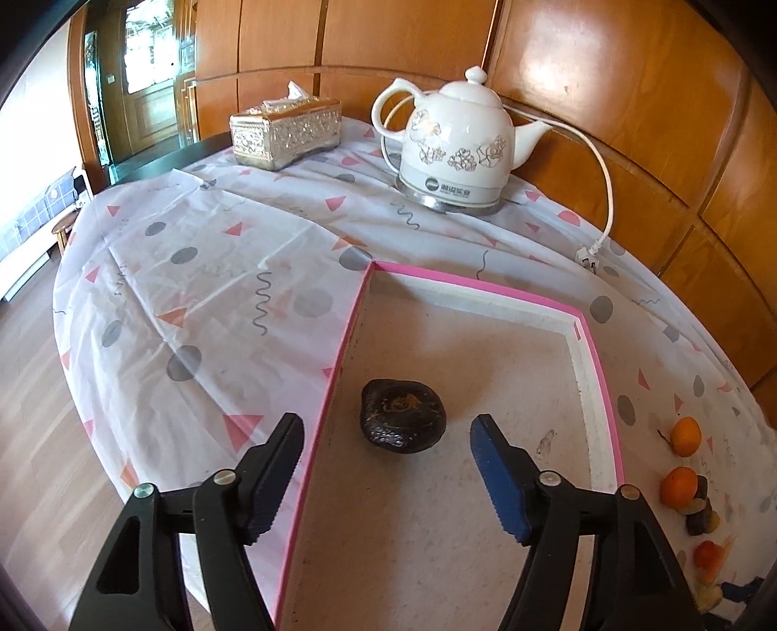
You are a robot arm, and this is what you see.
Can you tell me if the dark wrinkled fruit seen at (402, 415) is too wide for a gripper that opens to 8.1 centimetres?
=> no
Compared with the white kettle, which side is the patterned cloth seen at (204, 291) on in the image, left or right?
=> left
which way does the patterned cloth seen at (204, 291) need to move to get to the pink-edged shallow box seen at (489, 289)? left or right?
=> right
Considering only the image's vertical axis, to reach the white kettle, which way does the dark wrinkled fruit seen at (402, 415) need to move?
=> up
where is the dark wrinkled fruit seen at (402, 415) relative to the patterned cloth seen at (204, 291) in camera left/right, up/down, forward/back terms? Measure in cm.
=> 16.6 centimetres to the right, 7.9 centimetres down, 7.6 centimetres back
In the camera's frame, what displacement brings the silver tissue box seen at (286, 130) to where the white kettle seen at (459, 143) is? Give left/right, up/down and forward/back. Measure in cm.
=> 23.5 centimetres to the right, 9.4 centimetres down, 7.5 centimetres back
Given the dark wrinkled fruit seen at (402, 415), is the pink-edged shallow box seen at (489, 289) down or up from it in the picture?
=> up
